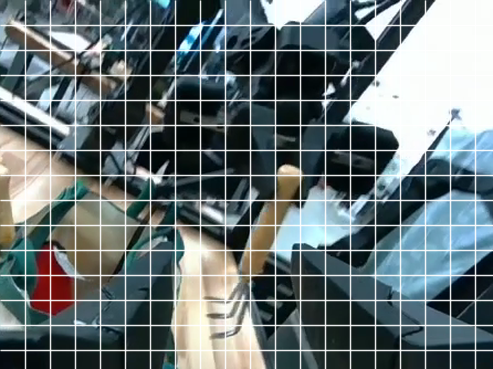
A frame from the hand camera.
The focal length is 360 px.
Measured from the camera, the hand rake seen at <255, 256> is 27 centimeters away.
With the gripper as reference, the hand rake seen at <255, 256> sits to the right.
